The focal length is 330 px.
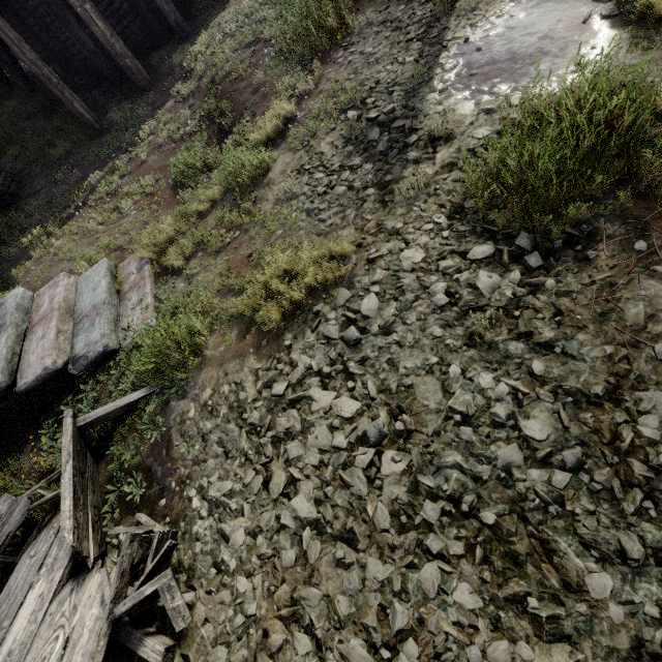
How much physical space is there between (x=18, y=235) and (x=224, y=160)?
26.2 feet

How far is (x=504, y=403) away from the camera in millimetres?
2705

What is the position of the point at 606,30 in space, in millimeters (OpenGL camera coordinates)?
(3317, 3615, -3982)

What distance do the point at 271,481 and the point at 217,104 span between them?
9835 millimetres

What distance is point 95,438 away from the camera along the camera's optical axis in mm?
4508

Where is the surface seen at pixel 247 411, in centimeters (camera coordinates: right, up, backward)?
(-94, -91, -374)

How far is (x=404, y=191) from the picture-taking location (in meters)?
4.11

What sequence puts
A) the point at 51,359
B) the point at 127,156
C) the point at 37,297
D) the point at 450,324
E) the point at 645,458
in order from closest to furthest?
the point at 645,458 → the point at 450,324 → the point at 51,359 → the point at 37,297 → the point at 127,156

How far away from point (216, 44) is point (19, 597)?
1332 cm

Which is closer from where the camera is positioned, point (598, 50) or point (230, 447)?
point (230, 447)

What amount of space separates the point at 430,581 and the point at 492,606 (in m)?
0.40

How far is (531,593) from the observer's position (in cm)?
216

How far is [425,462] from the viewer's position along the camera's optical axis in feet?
9.04

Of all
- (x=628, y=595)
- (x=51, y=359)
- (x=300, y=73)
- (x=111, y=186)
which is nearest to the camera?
(x=628, y=595)

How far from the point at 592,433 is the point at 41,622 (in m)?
5.04

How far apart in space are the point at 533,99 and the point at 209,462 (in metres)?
5.31

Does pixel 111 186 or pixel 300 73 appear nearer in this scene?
pixel 300 73

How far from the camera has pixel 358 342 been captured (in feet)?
11.5

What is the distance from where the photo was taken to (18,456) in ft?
16.6

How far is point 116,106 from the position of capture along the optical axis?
39.3 feet

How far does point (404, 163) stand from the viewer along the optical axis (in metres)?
4.43

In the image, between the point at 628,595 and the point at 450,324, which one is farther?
the point at 450,324

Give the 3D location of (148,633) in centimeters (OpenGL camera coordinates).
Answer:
(-166, -275, -301)
